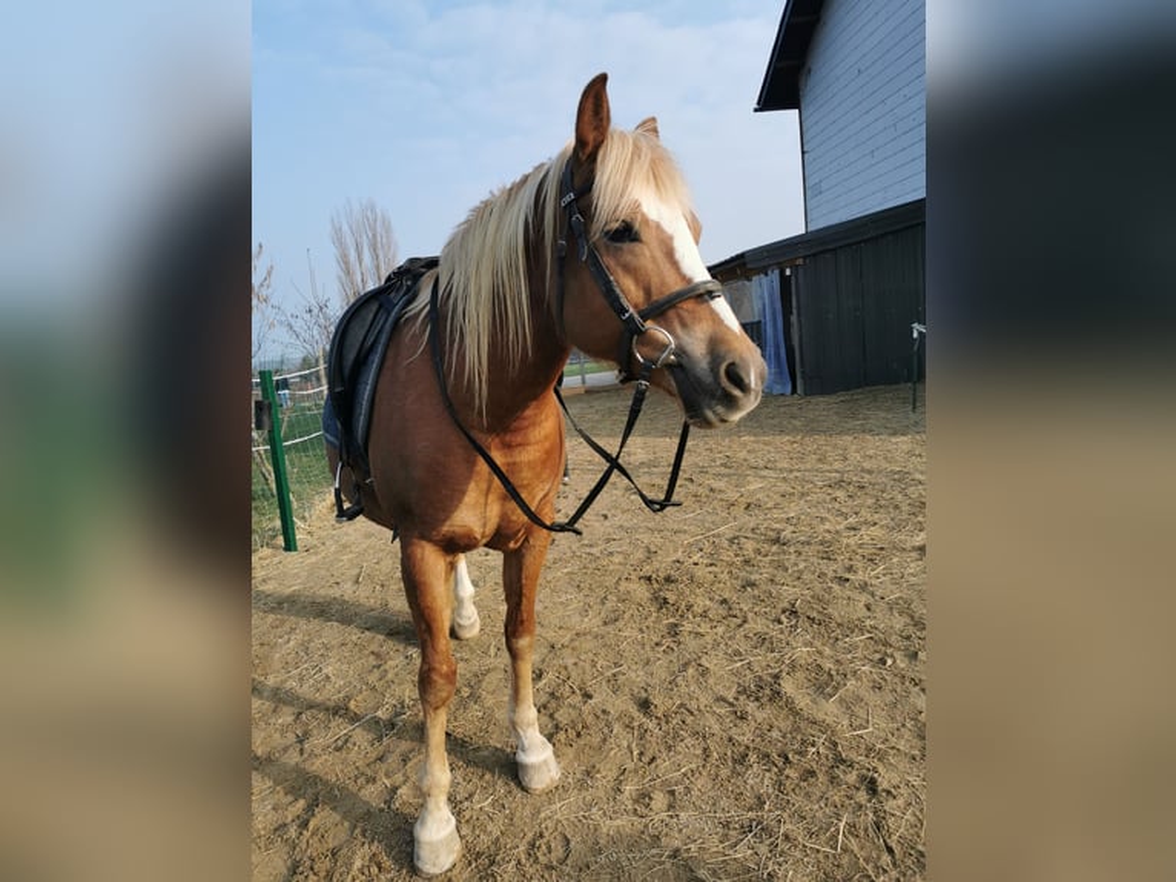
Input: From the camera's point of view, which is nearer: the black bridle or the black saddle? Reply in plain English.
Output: Of the black saddle and the black bridle, the one nearer the lens is the black bridle.
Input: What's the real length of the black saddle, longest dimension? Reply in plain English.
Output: Judging from the image, the black saddle is about 0.75 meters long.
